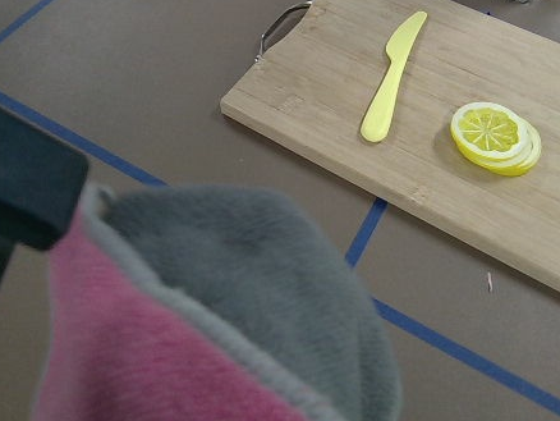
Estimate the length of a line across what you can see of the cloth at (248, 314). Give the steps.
Physical span ≈ 9.2 cm
Opposite edges: (53, 314), (376, 314)
Apparent span = 376 − 53 = 323 px
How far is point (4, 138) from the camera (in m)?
0.134
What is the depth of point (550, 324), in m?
0.409
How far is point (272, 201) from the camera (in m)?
0.179
